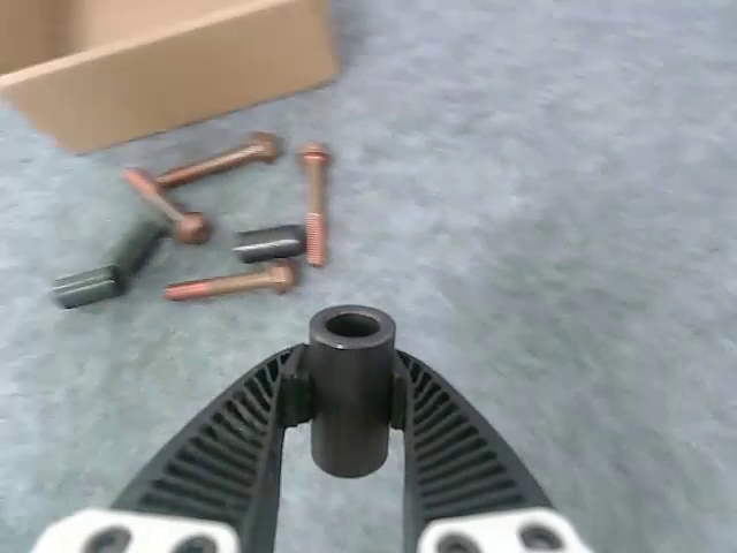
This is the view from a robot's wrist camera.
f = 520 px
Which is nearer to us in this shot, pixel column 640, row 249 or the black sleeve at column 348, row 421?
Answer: The black sleeve at column 348, row 421, I think.
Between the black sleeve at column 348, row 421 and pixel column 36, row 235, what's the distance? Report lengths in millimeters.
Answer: 291 mm or so.
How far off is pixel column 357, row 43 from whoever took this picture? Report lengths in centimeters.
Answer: The depth is 34.5 cm.
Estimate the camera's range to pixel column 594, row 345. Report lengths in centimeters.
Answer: 26.1 cm, roughly.
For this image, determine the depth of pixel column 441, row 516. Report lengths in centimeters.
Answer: Close to 8.2 cm.
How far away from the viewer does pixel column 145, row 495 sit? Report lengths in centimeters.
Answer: Maybe 8.1 cm.
